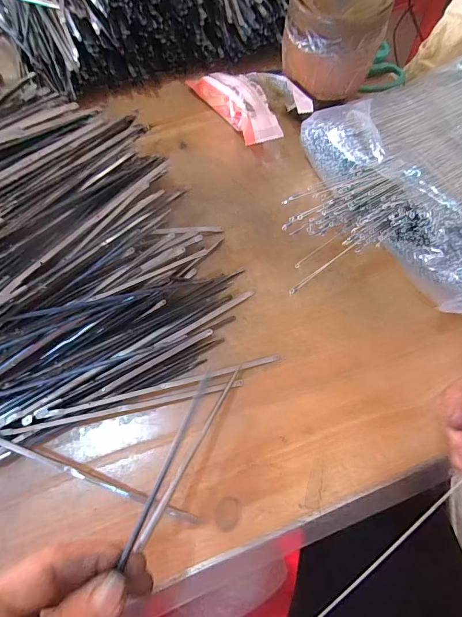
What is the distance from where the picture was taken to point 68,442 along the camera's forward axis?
26.7 centimetres

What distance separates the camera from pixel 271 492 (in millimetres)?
257

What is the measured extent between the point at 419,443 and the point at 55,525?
0.267 metres

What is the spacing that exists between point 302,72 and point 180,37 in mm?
143

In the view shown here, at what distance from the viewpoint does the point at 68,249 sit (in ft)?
0.855

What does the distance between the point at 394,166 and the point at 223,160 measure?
0.551ft

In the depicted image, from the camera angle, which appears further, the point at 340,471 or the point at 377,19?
the point at 377,19

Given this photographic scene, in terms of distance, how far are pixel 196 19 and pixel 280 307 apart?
1.023 ft

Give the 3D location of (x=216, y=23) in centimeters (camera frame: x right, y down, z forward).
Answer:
(-1.5, -30.0, 38.0)

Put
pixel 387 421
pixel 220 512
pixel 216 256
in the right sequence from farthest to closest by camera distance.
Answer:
pixel 216 256 > pixel 387 421 > pixel 220 512

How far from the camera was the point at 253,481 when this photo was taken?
0.850ft

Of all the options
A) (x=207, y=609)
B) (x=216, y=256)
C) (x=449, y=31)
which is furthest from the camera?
(x=207, y=609)

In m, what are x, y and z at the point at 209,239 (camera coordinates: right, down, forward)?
(-0.019, -0.063, 0.329)

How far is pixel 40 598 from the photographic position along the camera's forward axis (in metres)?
0.166

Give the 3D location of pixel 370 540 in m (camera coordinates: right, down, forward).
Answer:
(0.140, 0.233, 0.363)

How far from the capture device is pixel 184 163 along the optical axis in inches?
14.37

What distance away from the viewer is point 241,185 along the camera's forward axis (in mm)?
358

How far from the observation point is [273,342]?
0.972 ft

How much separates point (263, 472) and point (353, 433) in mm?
75

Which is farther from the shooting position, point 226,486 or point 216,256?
point 216,256

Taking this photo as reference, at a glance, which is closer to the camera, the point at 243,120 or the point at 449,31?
the point at 243,120

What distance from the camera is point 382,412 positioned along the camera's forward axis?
0.919 feet

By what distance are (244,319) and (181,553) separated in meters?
0.172
